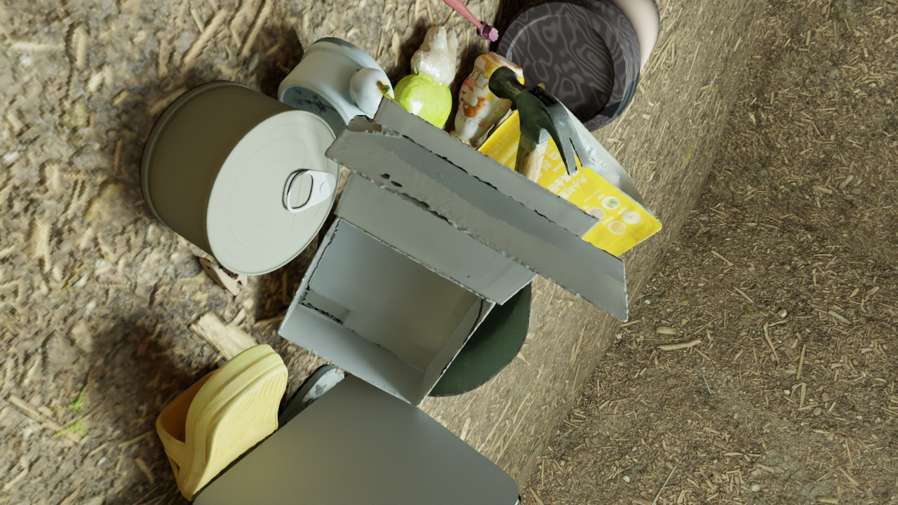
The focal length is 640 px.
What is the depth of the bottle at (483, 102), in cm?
75.6
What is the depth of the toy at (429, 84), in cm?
65.8
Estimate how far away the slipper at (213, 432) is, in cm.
56.7
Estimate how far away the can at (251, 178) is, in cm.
47.9
